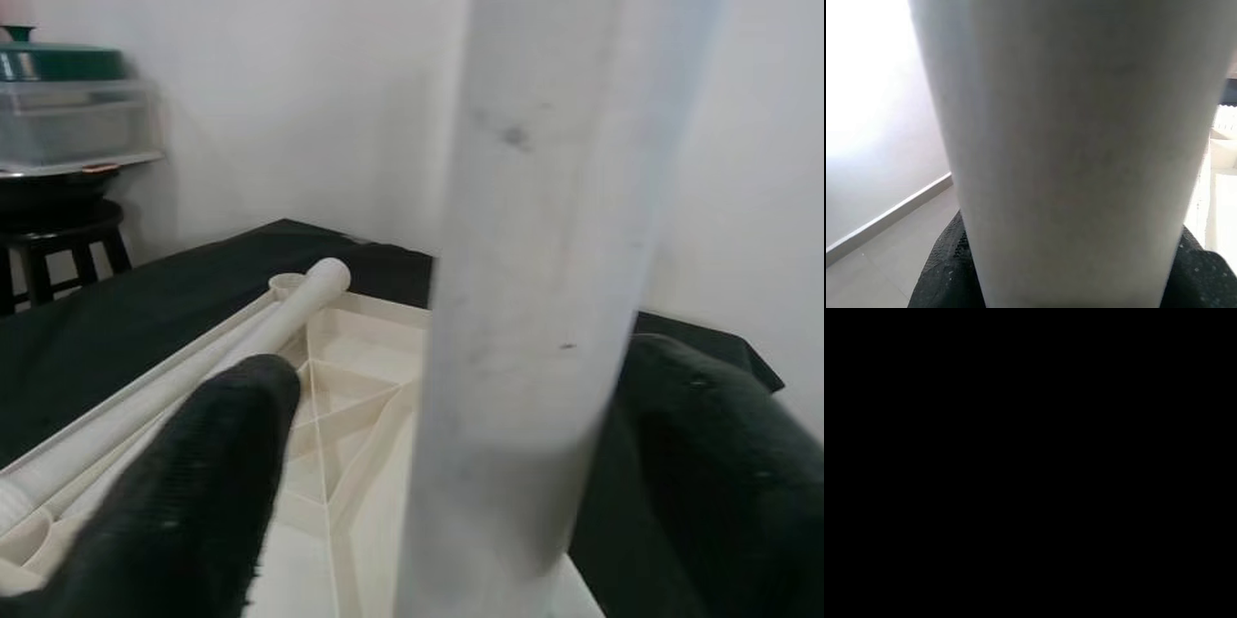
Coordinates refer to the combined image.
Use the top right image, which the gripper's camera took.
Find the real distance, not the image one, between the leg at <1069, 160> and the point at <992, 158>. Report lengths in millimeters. 15 mm
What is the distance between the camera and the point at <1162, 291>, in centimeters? 6.2 cm
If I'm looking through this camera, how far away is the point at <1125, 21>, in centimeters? 3.7 cm
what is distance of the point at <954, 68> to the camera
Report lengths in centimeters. 4.4 cm
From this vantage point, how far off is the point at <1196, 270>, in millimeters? 60 mm
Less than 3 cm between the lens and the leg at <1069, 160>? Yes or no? No
